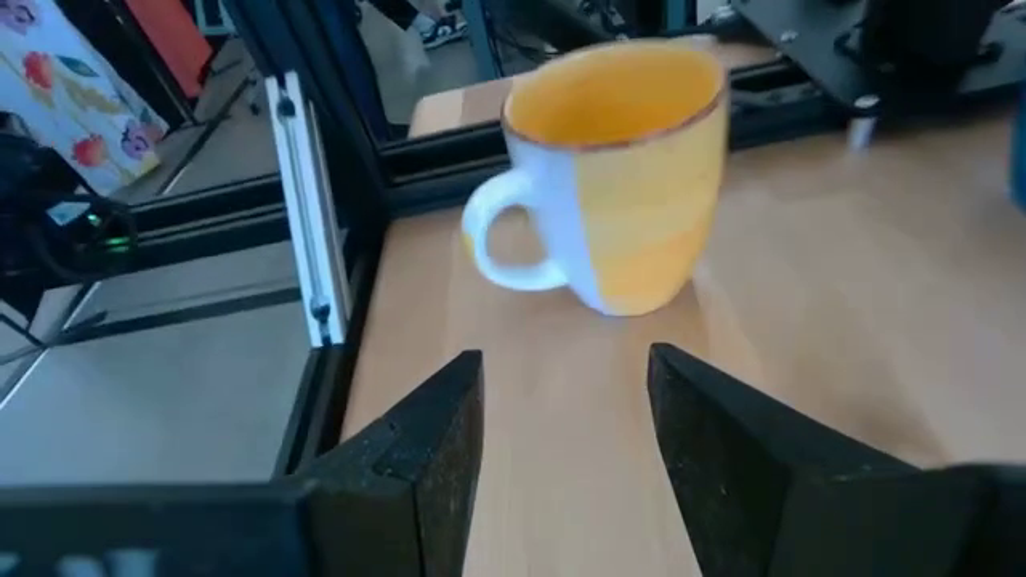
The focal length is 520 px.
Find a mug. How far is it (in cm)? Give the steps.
Position in the image: (614, 114)
Endpoints: (569, 285), (634, 42)
Span in the image = √((634 - 569)² + (285 - 42)²) = 252 px
Physical span ≈ 10.9 cm
Distance from the camera = focal length · physical span / span in the image = 520 · 10.9 / 252 = 22.5 cm
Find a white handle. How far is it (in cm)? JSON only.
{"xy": [504, 193], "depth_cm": 20.6}
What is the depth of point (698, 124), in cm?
18.4
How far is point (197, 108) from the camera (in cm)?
281.4
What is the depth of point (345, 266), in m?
0.302
